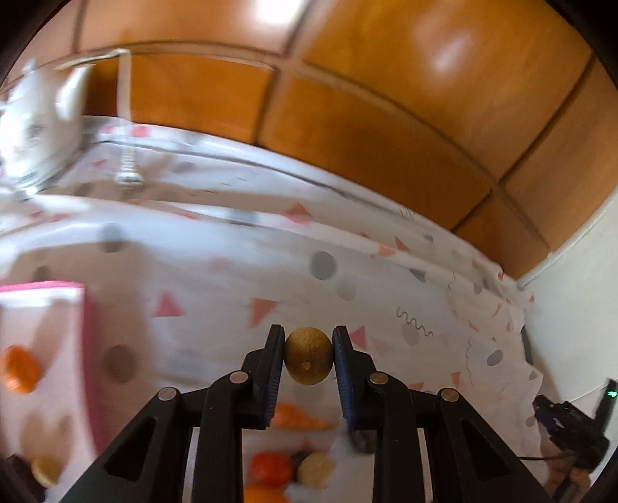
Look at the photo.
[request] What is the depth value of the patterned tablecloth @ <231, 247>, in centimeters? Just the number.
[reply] 22.5
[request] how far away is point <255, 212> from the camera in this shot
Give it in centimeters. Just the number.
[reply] 23.1
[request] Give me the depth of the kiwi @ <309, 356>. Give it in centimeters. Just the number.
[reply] 10.3
